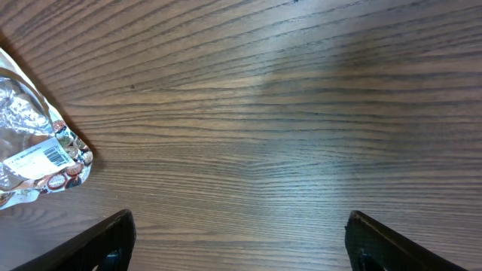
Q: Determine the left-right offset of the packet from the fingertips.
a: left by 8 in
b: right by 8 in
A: a: left by 8 in
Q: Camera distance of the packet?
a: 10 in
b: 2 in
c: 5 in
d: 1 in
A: a: 10 in
